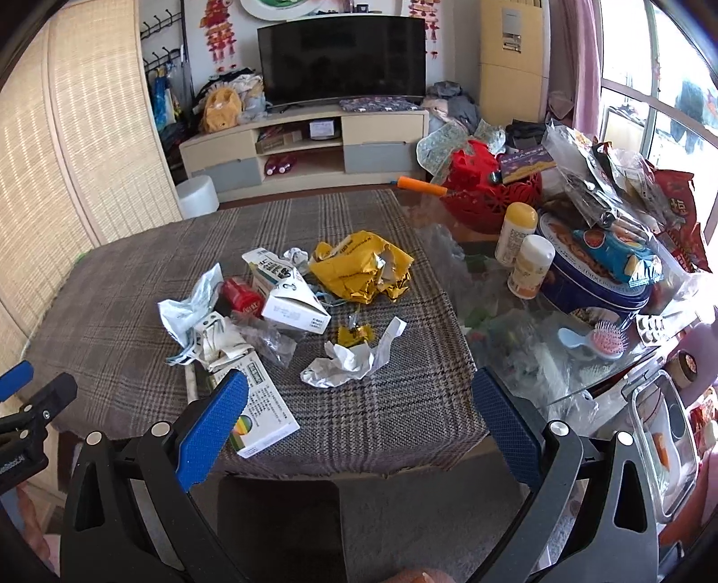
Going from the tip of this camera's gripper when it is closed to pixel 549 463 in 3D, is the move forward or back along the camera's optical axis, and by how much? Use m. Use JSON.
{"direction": "back", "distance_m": 0.076}

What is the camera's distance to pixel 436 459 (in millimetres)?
288

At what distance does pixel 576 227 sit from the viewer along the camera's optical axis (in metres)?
0.33

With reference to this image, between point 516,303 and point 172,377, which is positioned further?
point 516,303

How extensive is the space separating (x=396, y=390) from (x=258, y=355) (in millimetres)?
161

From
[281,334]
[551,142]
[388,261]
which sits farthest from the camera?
[551,142]

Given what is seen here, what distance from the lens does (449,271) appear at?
15.90 inches

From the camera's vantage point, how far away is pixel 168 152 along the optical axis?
1435 millimetres

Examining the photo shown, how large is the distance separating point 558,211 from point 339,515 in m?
0.60

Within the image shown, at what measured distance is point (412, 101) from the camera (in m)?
1.51

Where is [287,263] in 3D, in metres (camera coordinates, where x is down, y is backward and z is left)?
(-0.038, -0.320, 0.084)

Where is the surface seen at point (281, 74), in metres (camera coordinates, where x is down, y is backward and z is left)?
(-1.432, -1.314, 0.499)

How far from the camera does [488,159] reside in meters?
0.45

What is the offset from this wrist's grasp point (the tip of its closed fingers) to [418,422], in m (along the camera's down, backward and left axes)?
(0.086, -0.112, -0.056)

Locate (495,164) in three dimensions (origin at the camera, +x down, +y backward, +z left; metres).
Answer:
(-0.247, -0.435, -0.260)

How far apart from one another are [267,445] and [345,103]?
173.6cm

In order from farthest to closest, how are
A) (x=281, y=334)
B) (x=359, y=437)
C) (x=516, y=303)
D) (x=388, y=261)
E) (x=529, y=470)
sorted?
(x=516, y=303) → (x=388, y=261) → (x=281, y=334) → (x=359, y=437) → (x=529, y=470)

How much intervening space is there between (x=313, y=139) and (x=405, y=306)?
1483 millimetres

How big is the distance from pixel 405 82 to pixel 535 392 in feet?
6.30

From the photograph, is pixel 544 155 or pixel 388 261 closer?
pixel 388 261

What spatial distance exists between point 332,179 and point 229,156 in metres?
0.64

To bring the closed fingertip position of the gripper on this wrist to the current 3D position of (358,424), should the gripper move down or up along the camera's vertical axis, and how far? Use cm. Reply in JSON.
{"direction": "down", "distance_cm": 8.8}

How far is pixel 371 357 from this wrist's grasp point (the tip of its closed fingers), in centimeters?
13.4

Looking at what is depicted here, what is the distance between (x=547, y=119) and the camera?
118.3 cm

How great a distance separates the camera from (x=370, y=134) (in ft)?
4.40

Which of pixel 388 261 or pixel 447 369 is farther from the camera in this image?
pixel 388 261

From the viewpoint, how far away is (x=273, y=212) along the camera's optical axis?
0.55 metres
